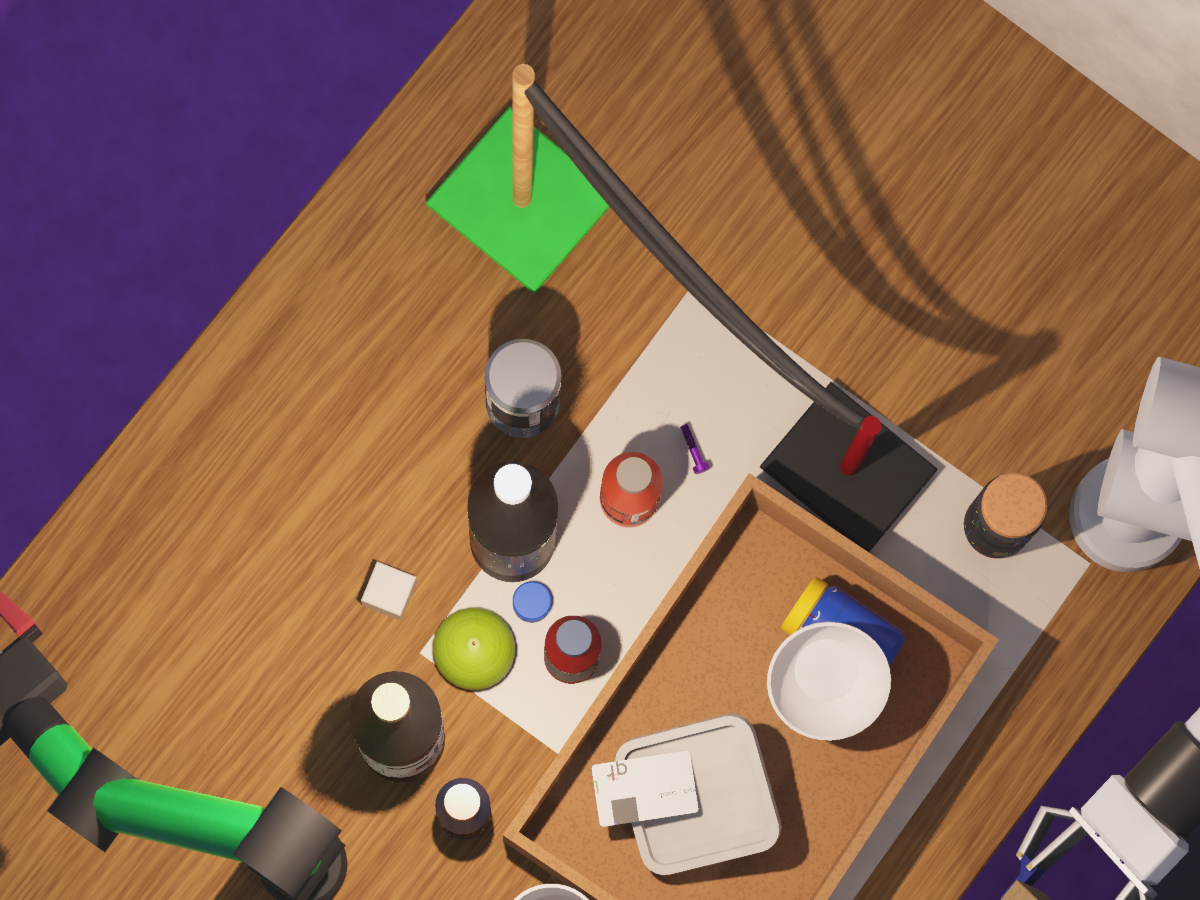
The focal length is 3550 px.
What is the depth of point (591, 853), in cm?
309.9
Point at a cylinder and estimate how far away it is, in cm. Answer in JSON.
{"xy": [531, 602], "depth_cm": 311.9}
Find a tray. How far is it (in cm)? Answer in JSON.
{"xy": [721, 795], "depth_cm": 306.1}
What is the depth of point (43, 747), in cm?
288.3
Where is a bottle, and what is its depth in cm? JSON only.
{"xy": [463, 808], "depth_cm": 298.3}
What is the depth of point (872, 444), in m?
3.158
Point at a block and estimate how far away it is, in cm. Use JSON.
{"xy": [389, 591], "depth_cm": 310.2}
